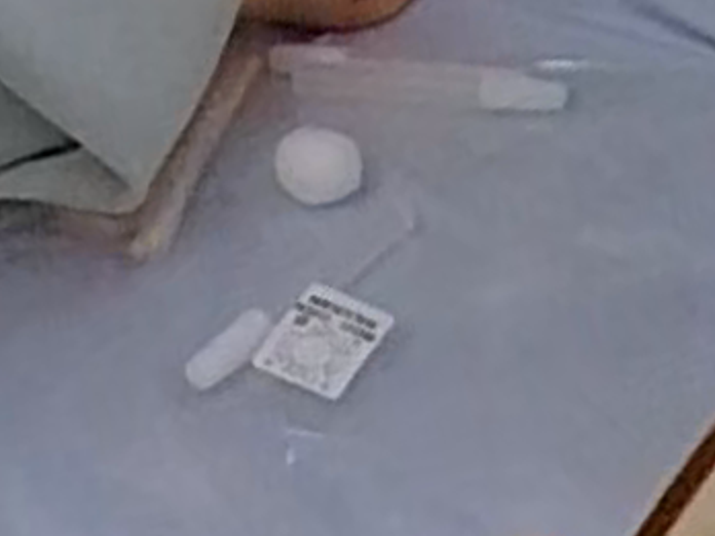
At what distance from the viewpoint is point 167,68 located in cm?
49.7

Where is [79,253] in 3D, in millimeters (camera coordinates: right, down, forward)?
(-93, -5, 508)

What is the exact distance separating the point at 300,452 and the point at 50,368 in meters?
0.09

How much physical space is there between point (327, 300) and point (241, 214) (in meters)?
0.07

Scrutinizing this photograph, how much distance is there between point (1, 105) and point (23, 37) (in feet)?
0.08

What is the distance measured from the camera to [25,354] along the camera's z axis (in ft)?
1.58

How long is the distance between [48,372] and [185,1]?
12.6 cm

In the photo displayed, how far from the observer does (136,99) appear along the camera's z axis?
19.51 inches

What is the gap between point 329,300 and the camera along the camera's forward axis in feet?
1.56

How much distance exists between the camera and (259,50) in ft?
1.98

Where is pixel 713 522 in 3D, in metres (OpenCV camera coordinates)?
(0.026, 0.018, 0.110)

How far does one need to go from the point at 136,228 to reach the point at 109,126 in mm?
35

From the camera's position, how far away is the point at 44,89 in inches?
18.59

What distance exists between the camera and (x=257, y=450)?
45.1 cm

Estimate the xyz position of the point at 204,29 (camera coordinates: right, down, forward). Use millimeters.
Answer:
(-50, -78, 502)

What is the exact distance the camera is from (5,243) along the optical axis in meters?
0.51

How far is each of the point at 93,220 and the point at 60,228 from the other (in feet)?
0.04

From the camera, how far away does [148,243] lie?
1.664ft
